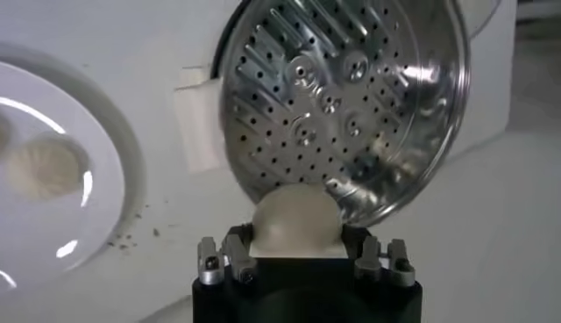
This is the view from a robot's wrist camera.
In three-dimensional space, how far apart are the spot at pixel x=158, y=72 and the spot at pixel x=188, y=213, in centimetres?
23.7
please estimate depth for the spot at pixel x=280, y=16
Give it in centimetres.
30.5
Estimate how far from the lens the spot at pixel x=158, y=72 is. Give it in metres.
0.412
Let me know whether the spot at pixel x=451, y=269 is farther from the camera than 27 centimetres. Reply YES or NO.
YES
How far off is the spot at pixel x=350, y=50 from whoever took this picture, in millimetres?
345
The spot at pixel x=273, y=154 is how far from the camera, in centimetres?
35.9
